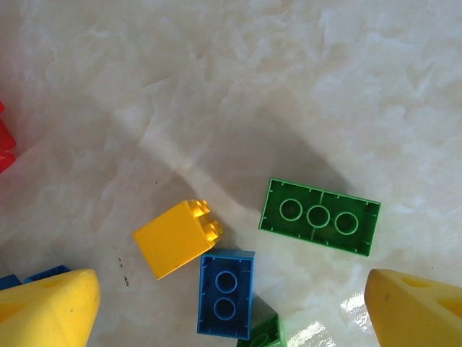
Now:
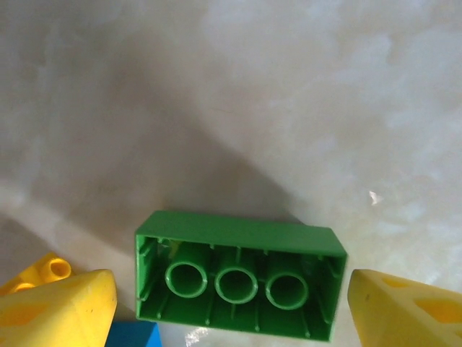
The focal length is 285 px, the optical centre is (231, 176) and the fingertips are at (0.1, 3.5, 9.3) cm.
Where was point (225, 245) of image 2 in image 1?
[316, 190]
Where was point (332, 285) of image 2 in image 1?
[372, 221]
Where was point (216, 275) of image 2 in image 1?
[307, 209]
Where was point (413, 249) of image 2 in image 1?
[419, 224]
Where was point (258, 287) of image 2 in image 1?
[330, 219]
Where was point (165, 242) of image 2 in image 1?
[284, 185]
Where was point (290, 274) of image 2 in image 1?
[349, 213]
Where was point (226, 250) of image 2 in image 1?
[314, 195]
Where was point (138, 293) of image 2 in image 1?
[263, 214]
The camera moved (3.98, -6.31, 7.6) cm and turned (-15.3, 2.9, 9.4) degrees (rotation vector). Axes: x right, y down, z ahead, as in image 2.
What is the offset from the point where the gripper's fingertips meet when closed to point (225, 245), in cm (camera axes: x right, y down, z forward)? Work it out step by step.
Same point in image 1: (316, 190)
Lens distortion: small
With the camera's turn undone = (316, 190) rotated by (15.3, -2.9, -9.4) degrees = (298, 100)
Parallax in y = 100 − 245 = -145 px
Pixels from centre = 100 − 176 = -76 px
Depth = (focal length × move down − pixels from centre × move ahead) ÷ parallax = (285 × (-6.31) − (-76) × 7.6) ÷ (-145) = (-1798.35 − (-577.6)) ÷ (-145) = -1220.75 ÷ (-145) = 8.4 cm
Right of the camera = (x − centre x) × depth ÷ focal length = (225 − 231) × 8.4 ÷ 285 = -0.2 cm
Down from the camera = (y − centre y) × depth ÷ focal length = (245 − 176) × 8.4 ÷ 285 = 2.0 cm
Offset = (right, down, depth) − fingertips = (-0.2, 2.0, 8.4) − (0.1, 3.5, 9.3) = (-0.3, -1.5, -0.9) cm
Between the fingers? maybe
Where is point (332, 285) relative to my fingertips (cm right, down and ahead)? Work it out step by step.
Same point in image 1: (372, 221)
Lens distortion: small
With the camera's turn undone = (372, 221) rotated by (15.3, -2.9, -9.4) degrees = (354, 122)
Parallax in y = 122 − 285 = -163 px
Pixels from centre = 122 − 176 = -54 px
Depth = (focal length × move down − pixels from centre × move ahead) ÷ parallax = (285 × (-6.31) − (-54) × 7.6) ÷ (-163) = (-1798.35 − (-410.4)) ÷ (-163) = -1387.95 ÷ (-163) = 8.5 cm
Right of the camera = (x − centre x) × depth ÷ focal length = (332 − 231) × 8.5 ÷ 285 = 3.0 cm
Down from the camera = (y − centre y) × depth ÷ focal length = (285 − 176) × 8.5 ÷ 285 = 3.3 cm
Offset = (right, down, depth) − fingertips = (3.0, 3.3, 8.5) − (0.1, 3.5, 9.3) = (2.9, -0.2, -0.8) cm
Between the fingers? maybe
